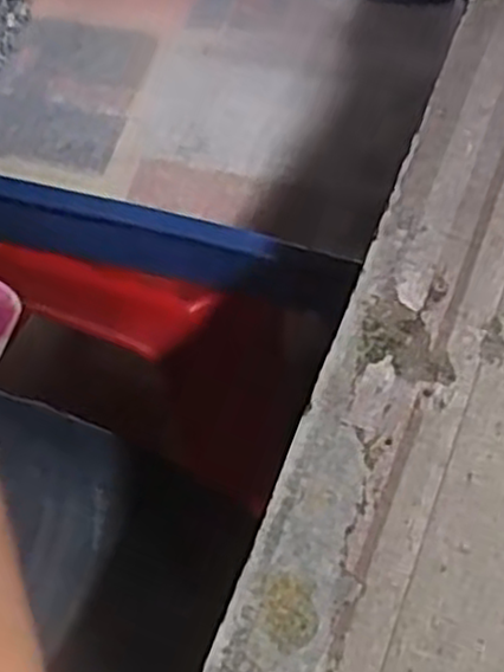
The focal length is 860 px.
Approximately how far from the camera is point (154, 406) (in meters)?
0.738

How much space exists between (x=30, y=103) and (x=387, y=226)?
0.341 meters

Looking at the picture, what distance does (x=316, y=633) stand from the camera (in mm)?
264

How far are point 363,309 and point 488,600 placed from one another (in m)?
0.110

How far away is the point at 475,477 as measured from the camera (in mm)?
288

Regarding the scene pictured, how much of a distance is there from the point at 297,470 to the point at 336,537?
0.085ft

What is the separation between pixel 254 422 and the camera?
2.405 ft

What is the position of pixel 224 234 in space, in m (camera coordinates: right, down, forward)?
(-0.015, -0.053, 0.453)

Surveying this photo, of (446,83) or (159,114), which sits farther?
(159,114)

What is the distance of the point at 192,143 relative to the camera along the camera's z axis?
0.562 m

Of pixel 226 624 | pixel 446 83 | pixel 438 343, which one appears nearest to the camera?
pixel 226 624

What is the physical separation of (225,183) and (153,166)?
0.049 meters

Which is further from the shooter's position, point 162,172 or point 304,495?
point 162,172

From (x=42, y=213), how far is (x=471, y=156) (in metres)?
0.242

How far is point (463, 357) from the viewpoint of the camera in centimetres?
30.9

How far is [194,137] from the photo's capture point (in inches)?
22.16

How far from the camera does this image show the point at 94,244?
495mm

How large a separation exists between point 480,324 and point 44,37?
0.424m

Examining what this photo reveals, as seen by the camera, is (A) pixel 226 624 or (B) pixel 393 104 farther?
(B) pixel 393 104

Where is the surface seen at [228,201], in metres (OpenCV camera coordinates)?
(-0.015, -0.085, 0.548)

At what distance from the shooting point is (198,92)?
577 mm

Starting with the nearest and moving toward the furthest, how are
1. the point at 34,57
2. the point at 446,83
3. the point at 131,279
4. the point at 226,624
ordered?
the point at 226,624
the point at 446,83
the point at 131,279
the point at 34,57

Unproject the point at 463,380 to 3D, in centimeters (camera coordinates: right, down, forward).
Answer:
(7.4, 1.6, 30.4)
